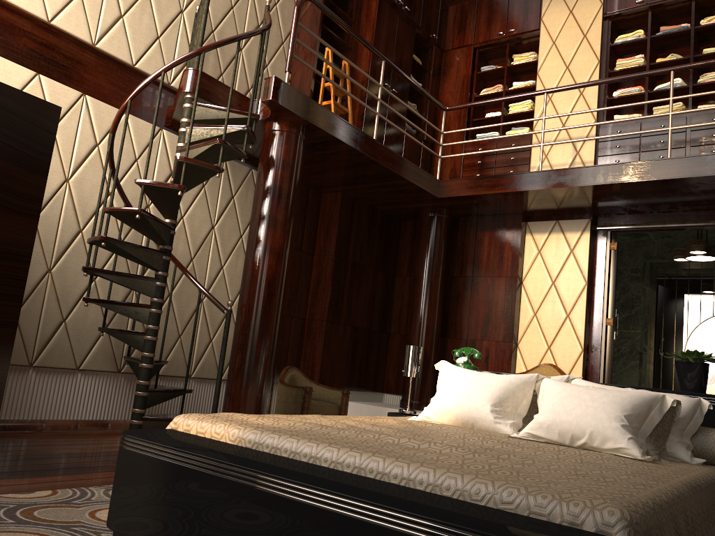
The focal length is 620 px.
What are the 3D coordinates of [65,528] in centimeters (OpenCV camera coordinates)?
(-90, 80, 191)

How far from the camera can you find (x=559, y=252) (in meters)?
5.64

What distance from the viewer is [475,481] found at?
56.0 inches

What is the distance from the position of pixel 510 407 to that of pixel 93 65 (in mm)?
3485

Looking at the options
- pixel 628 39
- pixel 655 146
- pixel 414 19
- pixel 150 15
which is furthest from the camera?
pixel 414 19

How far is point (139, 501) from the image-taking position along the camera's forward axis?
1.70 m

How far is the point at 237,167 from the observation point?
508 cm

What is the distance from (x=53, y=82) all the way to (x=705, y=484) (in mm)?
4004

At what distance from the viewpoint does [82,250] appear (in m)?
4.01

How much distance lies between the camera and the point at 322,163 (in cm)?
507

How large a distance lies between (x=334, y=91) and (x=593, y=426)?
12.5 ft

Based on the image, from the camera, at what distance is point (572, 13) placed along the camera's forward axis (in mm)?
6043

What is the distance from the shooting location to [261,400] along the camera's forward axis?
399 cm

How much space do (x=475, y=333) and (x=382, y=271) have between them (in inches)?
45.1

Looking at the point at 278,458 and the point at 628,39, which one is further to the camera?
the point at 628,39

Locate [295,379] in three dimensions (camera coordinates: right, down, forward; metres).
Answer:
(-0.50, 0.89, 4.95)

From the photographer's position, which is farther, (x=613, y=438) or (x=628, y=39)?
(x=628, y=39)

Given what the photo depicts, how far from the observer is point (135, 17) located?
4.33 m

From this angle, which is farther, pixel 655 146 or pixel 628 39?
pixel 628 39

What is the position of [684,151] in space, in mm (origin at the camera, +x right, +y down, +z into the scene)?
(2768, -990, 5240)

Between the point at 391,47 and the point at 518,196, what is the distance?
206 centimetres

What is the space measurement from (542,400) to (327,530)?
159 cm

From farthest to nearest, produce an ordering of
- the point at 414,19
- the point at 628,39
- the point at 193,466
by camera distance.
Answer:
the point at 414,19 > the point at 628,39 > the point at 193,466
